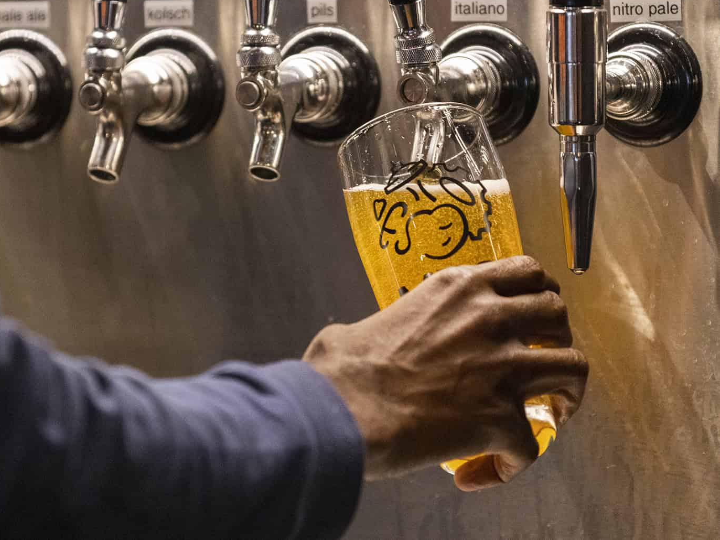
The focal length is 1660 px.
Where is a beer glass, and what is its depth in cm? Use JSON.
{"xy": [429, 206], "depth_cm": 77.6}
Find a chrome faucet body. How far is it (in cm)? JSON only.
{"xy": [577, 77], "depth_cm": 79.4}
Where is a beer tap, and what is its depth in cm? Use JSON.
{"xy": [580, 42], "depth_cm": 79.1}
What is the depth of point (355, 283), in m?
0.983
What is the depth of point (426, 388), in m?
0.704
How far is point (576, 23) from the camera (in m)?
0.792
